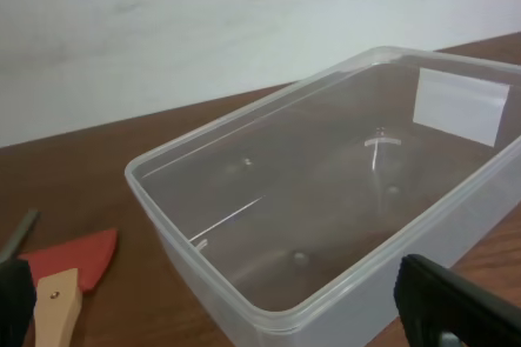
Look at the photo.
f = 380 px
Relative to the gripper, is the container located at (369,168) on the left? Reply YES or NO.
NO
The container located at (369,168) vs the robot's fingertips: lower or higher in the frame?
Higher
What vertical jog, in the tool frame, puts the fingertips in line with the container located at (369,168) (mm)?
Down 129 mm
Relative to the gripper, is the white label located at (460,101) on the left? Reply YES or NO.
NO
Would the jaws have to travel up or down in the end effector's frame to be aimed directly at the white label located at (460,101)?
Down
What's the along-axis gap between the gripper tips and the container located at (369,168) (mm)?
Approx. 277 mm
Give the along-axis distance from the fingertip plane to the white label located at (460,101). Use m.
Approx. 0.275 m
